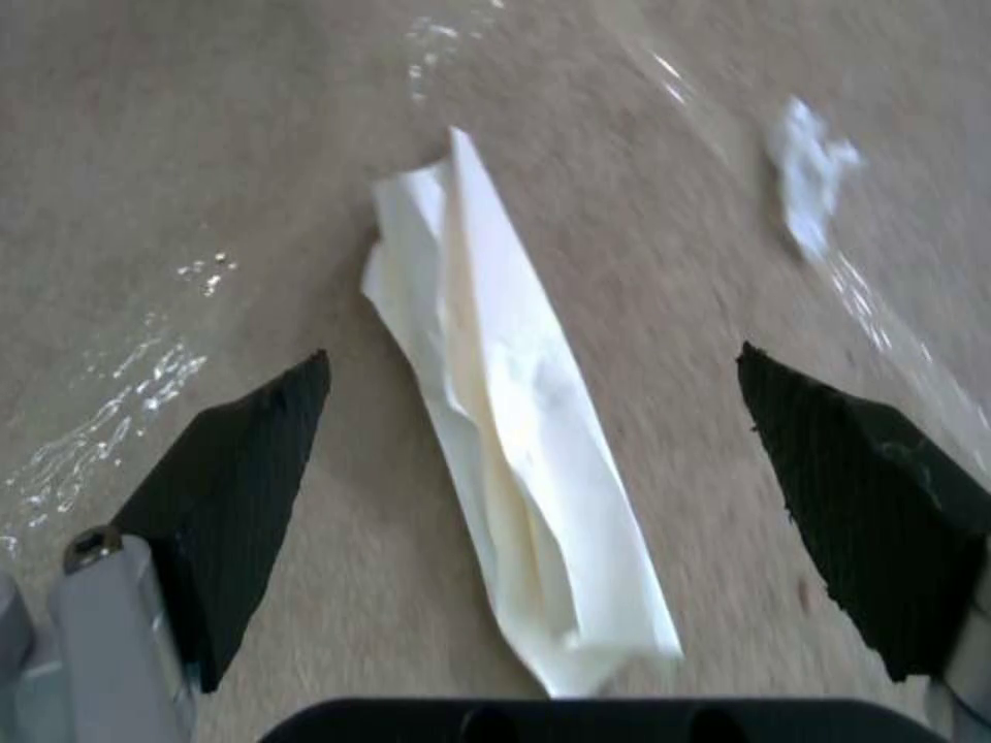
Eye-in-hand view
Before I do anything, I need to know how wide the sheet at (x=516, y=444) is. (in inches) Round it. 3 in
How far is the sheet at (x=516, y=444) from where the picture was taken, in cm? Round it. 26 cm
